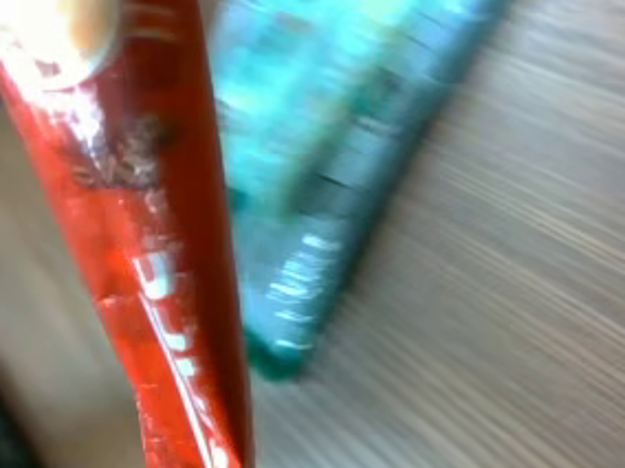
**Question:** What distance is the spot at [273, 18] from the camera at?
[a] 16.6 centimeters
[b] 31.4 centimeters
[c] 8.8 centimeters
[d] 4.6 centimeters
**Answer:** b

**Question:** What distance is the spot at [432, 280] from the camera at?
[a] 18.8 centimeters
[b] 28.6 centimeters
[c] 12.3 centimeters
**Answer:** b

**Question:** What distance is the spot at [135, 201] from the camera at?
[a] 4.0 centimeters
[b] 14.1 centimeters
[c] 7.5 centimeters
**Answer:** c

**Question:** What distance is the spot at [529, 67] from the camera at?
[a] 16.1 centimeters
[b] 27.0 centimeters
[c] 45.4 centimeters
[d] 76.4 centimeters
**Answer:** b

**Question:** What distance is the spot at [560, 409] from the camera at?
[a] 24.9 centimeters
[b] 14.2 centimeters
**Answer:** a

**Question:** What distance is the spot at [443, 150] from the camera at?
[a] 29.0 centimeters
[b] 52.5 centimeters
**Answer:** a

